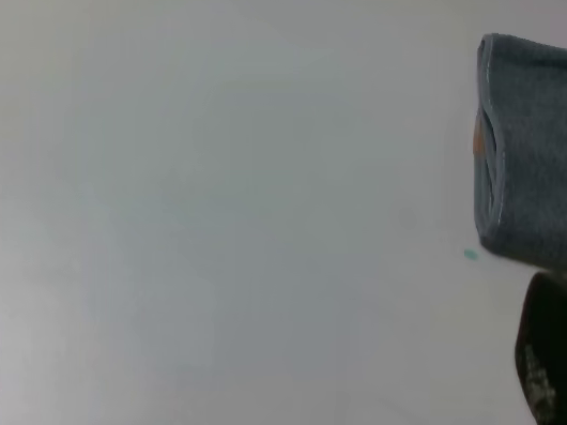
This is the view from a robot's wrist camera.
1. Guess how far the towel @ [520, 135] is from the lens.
Close to 394 mm.
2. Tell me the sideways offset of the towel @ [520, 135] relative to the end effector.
Estimate: 173 mm to the right.
